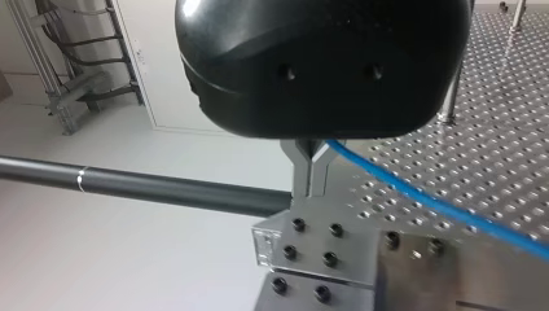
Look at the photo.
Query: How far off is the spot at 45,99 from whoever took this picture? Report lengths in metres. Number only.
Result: 2.186
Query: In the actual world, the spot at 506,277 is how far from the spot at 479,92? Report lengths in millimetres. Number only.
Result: 288
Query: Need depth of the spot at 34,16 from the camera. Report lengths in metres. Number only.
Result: 1.680
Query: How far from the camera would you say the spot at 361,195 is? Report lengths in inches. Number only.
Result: 13.5
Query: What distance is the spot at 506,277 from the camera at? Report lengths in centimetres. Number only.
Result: 26.4
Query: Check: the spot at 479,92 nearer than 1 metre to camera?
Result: yes
